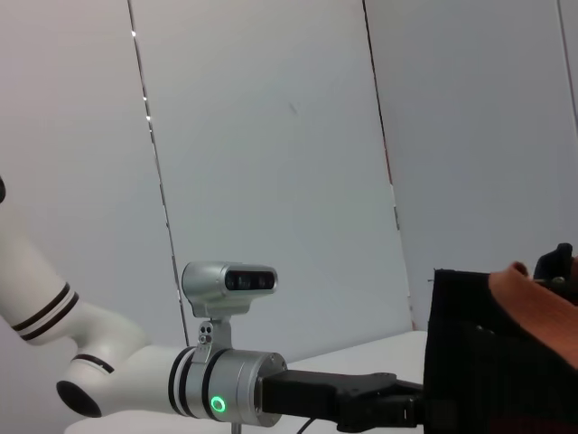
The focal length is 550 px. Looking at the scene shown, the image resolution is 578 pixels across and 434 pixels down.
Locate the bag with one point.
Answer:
[479, 363]

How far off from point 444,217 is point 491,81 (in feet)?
0.76

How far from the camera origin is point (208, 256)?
90.1 centimetres

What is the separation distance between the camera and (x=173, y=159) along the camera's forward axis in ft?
2.88

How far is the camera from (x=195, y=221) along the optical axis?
0.89m

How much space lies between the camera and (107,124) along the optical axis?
2.769 ft

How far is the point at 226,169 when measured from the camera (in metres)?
0.91

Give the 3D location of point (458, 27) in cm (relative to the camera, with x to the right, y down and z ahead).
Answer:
(23.3, -27.2, 78.6)

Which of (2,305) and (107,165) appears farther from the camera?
(107,165)

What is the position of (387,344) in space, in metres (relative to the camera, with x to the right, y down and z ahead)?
(0.166, 0.224, 0.978)

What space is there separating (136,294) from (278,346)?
257 mm

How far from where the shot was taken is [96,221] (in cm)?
84.0

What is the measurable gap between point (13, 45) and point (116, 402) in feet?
1.84

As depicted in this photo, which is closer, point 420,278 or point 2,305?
point 2,305

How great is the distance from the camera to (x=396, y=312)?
1.02m

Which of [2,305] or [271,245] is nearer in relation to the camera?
[2,305]

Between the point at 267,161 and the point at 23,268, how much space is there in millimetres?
483

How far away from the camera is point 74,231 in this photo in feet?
2.72
